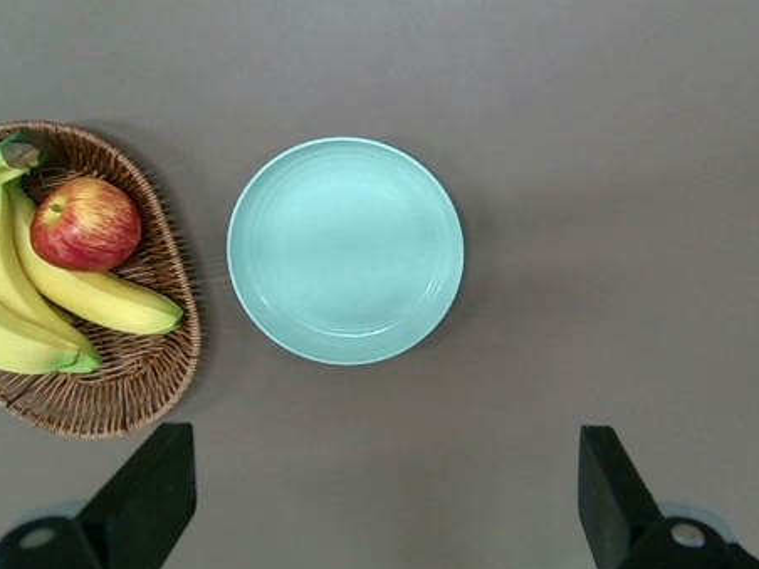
To reach the wicker basket at (143, 378), the mint-green plate at (345, 237) would have to move horizontally in the image, toward the left.
In image terms, the vertical direction the wicker basket at (143, 378) must move to reach the mint-green plate at (345, 237) is up.
